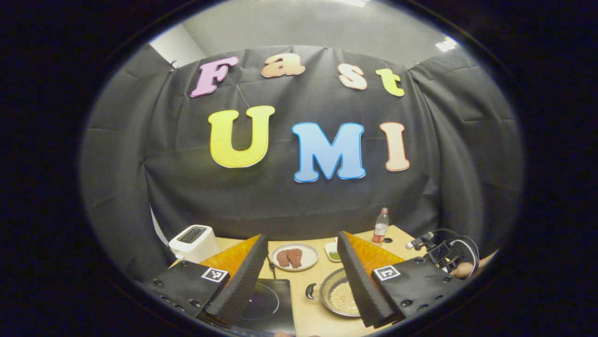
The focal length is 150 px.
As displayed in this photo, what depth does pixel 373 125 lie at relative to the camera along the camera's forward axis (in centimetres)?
72.9

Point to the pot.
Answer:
[337, 292]

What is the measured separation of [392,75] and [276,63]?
33.58 inches

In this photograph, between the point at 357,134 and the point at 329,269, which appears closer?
the point at 329,269

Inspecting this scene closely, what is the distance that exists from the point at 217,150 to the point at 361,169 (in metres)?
0.751

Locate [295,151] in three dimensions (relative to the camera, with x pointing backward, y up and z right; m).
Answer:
(-0.713, 0.102, -0.016)

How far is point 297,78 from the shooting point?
28.04 inches

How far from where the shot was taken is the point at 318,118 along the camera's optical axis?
0.722m

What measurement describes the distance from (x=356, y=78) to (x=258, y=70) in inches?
24.47

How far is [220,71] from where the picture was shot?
0.680 meters

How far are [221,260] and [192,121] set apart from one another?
0.892m

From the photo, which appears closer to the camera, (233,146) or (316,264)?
(316,264)

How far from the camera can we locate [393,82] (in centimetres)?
73.8

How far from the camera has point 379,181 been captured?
0.726 metres

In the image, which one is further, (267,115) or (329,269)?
(267,115)

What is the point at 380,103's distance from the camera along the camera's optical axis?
28.74 inches

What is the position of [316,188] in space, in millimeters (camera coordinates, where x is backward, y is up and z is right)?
(-728, -103, 85)

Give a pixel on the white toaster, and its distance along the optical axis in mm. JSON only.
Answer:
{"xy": [195, 240], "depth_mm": 428}

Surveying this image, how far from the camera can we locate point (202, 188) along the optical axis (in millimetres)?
671
